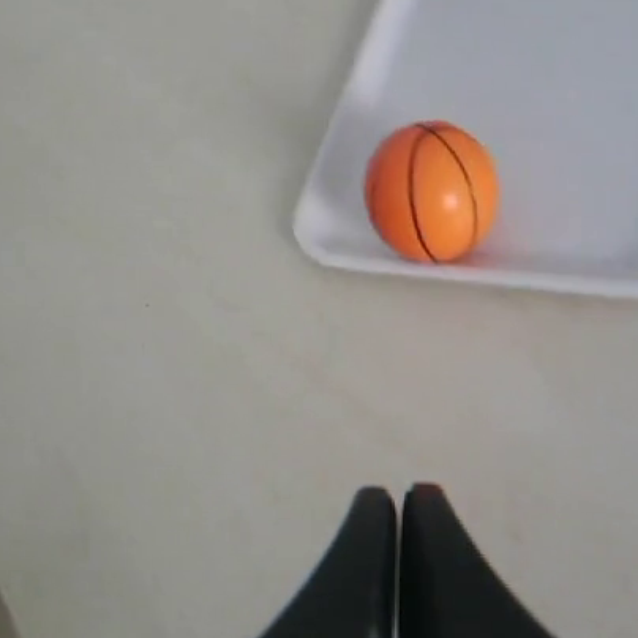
To fit around the orange ball, the fingers should spread 57 mm.
The orange ball at (430, 177) lies at a distance from the tray at (596, 92) of about 133 mm.
Between the tray and the orange ball, the object deeper in the scene is the tray.
